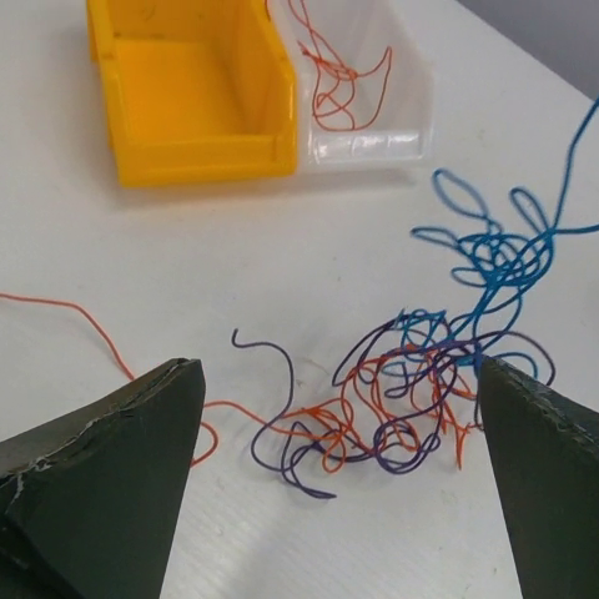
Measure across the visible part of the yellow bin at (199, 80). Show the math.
Real size ≈ 12.0 cm
Edges: (105, 93), (294, 81)
Apparent size = √((294 - 105)² + (93 - 81)²) = 189 px
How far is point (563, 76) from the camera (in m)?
0.669
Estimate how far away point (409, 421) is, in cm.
35.1
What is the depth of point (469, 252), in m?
0.439
